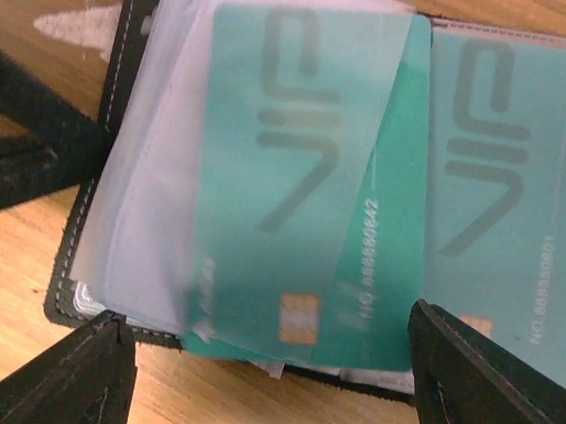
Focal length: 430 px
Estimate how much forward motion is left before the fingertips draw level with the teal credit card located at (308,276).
11 millimetres
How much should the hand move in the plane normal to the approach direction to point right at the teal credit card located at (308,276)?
Right by 9 millimetres; up by 7 millimetres
